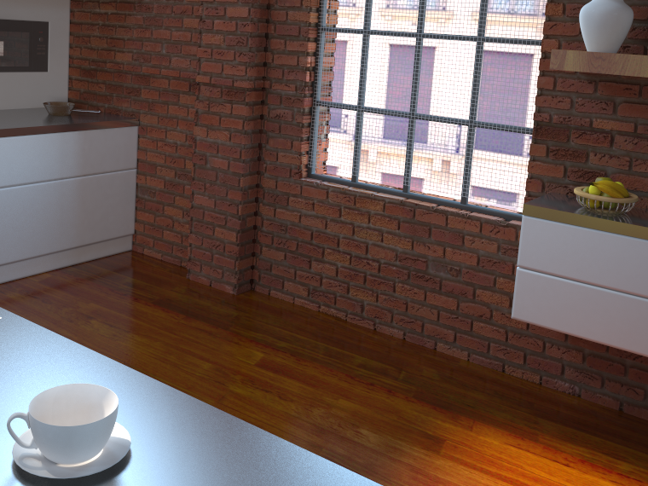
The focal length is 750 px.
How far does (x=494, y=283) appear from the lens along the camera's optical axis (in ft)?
11.6

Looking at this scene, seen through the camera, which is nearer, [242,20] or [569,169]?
[569,169]

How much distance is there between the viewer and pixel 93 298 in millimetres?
4040

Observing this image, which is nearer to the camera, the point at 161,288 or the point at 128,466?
the point at 128,466

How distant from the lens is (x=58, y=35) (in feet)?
15.8

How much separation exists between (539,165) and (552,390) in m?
0.99

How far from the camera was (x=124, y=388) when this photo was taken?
48.7 inches

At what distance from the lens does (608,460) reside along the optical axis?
2.94 meters

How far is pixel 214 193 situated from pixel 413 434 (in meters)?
1.84

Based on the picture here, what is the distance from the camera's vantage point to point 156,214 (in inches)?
186

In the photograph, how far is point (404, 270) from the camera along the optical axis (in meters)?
3.78

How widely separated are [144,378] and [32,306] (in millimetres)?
2866

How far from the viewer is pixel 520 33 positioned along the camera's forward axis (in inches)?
262

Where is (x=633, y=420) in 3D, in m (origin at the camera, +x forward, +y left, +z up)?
(3.25, -1.26, -0.71)

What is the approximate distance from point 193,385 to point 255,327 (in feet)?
2.24

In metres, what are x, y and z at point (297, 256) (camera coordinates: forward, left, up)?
(4.14, 0.15, -0.07)

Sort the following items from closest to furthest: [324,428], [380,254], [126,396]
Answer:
1. [126,396]
2. [324,428]
3. [380,254]

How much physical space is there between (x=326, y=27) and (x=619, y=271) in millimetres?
1888

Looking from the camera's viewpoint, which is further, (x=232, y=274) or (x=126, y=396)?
(x=232, y=274)

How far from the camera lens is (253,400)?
3.14 m

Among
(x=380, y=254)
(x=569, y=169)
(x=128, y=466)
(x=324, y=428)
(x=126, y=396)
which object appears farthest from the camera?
(x=380, y=254)

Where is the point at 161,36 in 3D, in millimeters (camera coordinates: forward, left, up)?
(4416, 990, 1251)

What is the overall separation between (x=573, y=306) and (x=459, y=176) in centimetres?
432
